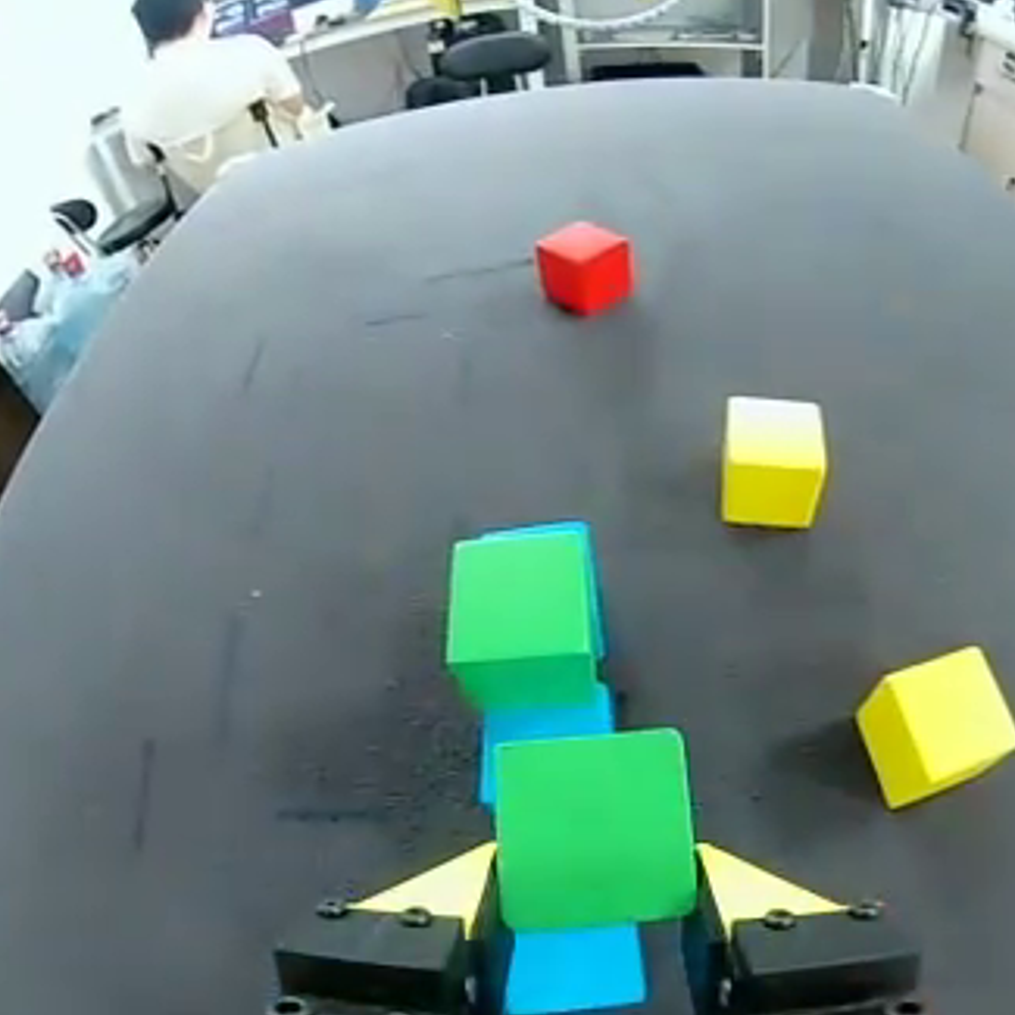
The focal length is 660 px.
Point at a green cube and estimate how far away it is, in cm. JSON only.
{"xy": [598, 847], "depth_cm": 9.7}
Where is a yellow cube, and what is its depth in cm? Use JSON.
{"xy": [935, 722], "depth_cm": 14.6}
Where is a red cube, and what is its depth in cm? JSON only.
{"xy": [582, 260], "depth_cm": 25.5}
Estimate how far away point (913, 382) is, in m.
0.25
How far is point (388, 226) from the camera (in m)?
0.35
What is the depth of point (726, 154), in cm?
37.5
